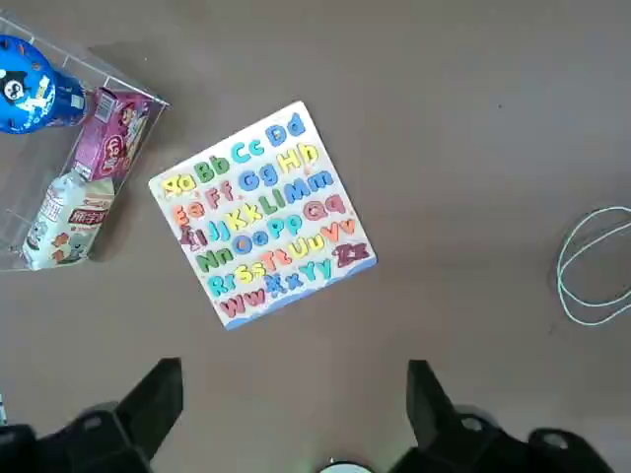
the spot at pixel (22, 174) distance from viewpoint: 65.0 centimeters.
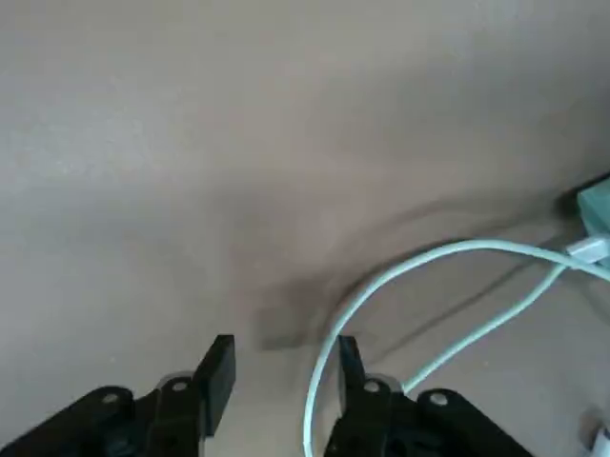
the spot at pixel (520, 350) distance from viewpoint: 17.2 centimeters.
